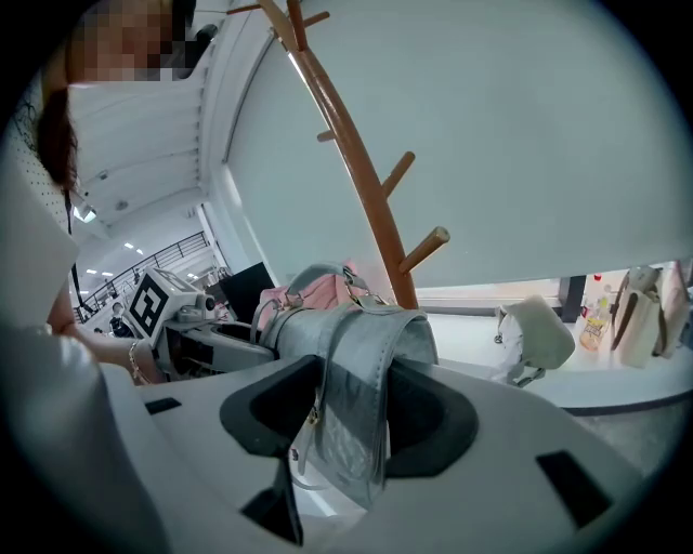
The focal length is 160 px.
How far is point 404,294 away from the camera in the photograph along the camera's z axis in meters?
0.23

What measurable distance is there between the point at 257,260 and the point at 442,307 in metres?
2.10

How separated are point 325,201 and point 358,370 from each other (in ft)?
3.13

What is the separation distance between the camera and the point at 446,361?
0.59 m

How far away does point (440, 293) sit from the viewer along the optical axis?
89.7 cm

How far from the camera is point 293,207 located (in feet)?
3.67

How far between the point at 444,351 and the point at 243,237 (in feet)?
7.59

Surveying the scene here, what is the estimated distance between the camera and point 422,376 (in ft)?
0.23

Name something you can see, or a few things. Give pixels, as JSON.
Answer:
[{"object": "white bag", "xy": [536, 335]}]

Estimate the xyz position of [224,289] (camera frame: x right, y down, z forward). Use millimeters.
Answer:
(-932, 102, 1067)

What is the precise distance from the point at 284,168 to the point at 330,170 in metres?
0.46

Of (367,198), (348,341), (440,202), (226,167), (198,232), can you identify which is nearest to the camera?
(348,341)

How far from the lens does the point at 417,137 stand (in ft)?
1.50

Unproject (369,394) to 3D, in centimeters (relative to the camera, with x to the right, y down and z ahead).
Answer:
(1.3, 7.1, 8.6)

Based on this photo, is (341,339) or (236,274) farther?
(236,274)

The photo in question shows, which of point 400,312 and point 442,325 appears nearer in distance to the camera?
point 400,312

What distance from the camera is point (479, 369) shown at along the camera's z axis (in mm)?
491

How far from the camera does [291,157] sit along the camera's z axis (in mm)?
894
